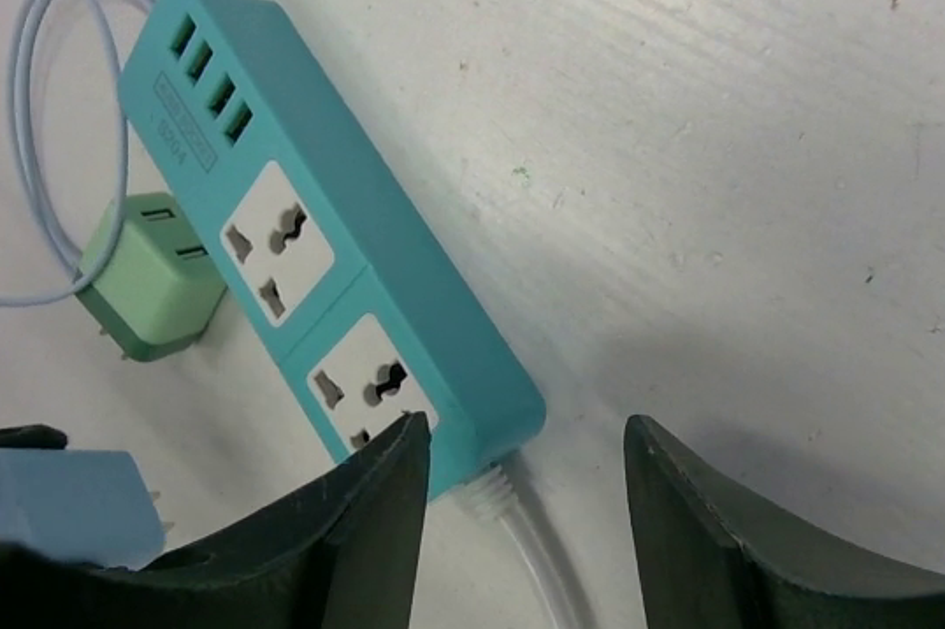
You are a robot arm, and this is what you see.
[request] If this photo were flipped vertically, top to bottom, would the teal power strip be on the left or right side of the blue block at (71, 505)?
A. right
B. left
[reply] A.
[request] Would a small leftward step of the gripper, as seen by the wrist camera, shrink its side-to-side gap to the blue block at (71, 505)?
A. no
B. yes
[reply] B.
